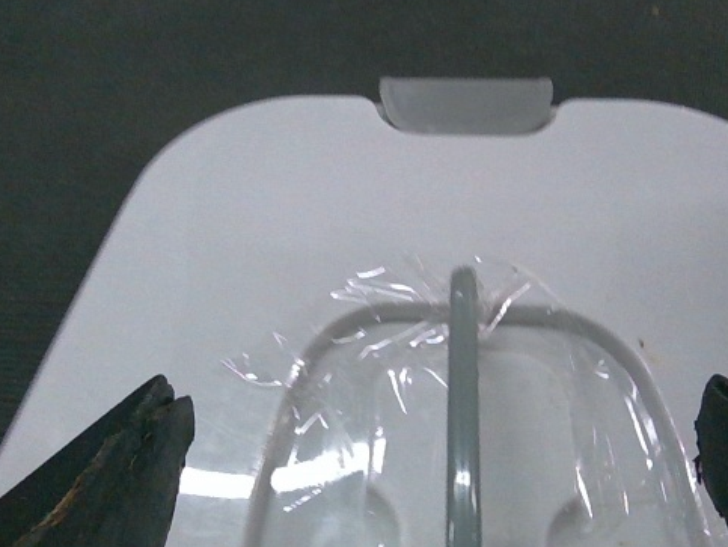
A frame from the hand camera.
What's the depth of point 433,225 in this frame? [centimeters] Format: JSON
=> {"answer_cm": 17.5}
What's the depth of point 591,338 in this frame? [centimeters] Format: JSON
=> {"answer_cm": 15.1}
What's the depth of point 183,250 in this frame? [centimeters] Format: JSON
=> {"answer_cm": 17.8}
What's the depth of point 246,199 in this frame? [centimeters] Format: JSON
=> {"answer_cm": 18.9}
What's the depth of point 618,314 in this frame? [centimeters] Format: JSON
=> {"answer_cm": 15.4}
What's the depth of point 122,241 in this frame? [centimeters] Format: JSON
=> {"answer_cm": 18.3}
